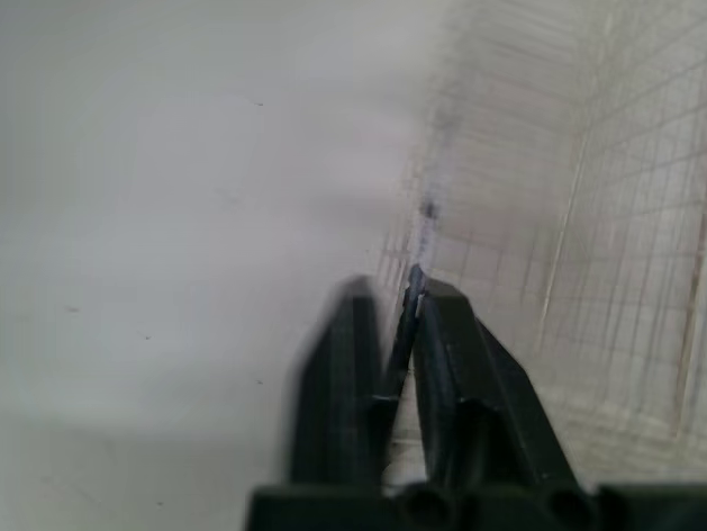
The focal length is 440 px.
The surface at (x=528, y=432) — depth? 6.2 cm
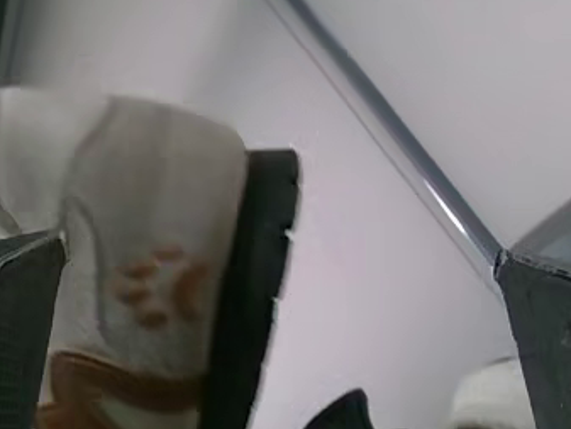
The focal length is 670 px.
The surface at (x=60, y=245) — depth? 10.6 cm
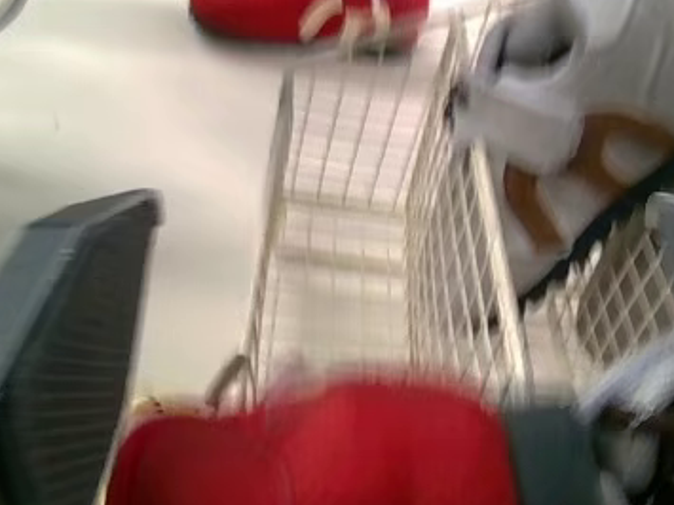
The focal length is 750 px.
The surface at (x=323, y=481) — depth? 9.0 cm
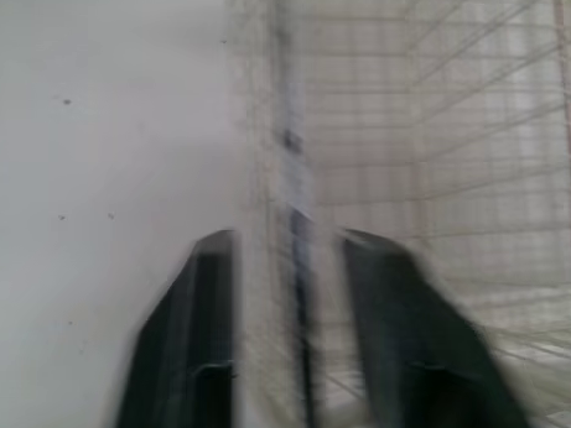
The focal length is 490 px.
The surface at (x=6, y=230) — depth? 14.3 cm
